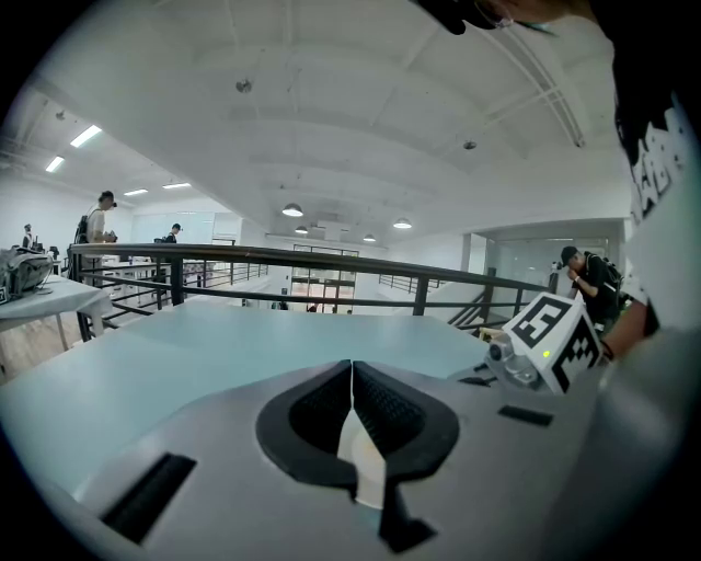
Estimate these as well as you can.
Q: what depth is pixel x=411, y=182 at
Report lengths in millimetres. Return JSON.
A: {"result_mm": 3919}
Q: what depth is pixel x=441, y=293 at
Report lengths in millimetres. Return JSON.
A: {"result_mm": 2683}
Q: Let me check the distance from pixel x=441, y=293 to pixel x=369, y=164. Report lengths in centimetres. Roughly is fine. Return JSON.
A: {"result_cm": 329}
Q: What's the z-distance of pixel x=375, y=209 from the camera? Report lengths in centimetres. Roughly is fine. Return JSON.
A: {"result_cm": 538}
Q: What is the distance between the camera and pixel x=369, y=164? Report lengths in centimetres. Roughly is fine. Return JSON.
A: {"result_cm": 349}
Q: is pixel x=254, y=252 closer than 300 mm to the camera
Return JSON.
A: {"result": false}
